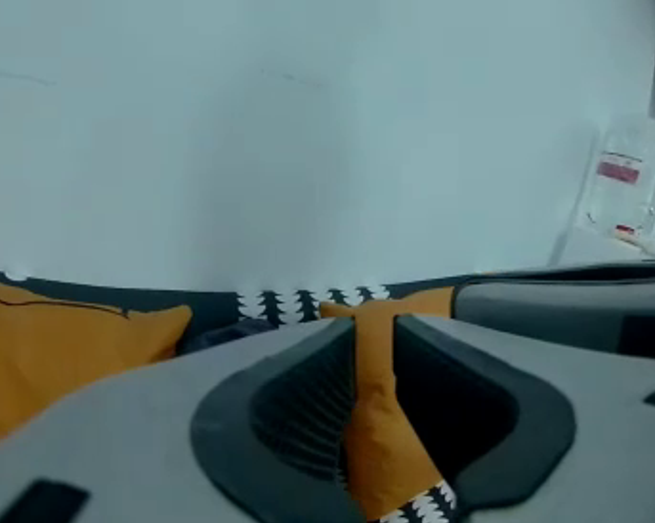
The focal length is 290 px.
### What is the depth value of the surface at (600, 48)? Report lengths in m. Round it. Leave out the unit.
0.64

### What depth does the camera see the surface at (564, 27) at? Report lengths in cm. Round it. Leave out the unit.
53

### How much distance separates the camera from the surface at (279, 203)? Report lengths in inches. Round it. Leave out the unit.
19

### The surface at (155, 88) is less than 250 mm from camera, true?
No.

